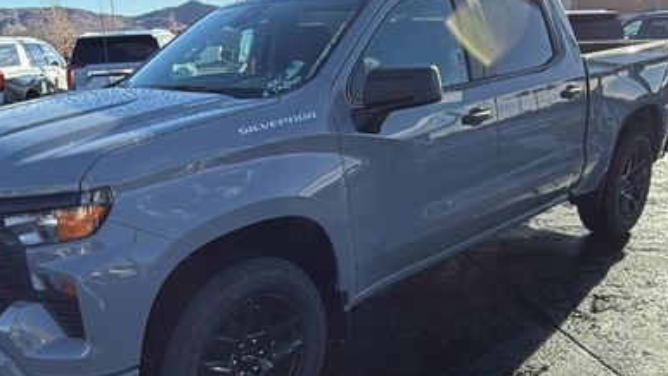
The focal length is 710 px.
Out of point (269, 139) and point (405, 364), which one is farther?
point (405, 364)

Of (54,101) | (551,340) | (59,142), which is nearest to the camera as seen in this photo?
(59,142)

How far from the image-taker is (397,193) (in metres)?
3.38

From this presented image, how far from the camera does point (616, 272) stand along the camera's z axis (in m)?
5.20

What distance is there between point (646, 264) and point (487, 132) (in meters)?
2.26

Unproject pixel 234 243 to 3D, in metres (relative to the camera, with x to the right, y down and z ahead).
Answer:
(-0.40, 0.22, 2.83)

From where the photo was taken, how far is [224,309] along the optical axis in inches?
106

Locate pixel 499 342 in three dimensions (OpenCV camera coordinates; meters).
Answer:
(0.94, 0.88, 4.09)

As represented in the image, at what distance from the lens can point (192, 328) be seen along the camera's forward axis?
2.61m

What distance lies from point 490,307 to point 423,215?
132 cm

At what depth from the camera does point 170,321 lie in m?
2.61

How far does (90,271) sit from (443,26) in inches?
93.4

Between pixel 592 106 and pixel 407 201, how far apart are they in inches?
83.5

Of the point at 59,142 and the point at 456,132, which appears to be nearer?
the point at 59,142

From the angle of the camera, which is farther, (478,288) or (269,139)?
(478,288)

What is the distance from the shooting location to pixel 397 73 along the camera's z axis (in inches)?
120

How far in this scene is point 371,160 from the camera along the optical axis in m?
3.21

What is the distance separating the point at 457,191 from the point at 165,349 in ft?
6.04

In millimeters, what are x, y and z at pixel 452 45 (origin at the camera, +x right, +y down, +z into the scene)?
(631, -760, 3863)

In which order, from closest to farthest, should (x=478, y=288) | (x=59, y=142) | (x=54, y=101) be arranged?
1. (x=59, y=142)
2. (x=54, y=101)
3. (x=478, y=288)

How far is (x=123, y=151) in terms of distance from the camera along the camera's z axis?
2437mm

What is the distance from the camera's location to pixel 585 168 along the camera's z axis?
16.4ft

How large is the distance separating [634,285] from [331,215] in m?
2.86
